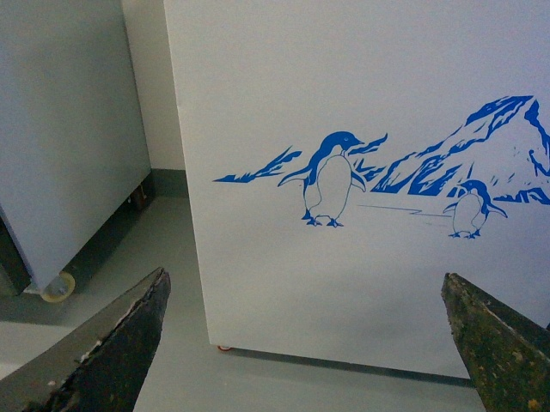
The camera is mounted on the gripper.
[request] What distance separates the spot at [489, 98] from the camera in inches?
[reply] Looks like 13.2 inches.
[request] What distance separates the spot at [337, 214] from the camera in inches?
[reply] Looks like 16.7 inches.
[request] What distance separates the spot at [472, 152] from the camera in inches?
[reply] Looks like 14.3 inches.
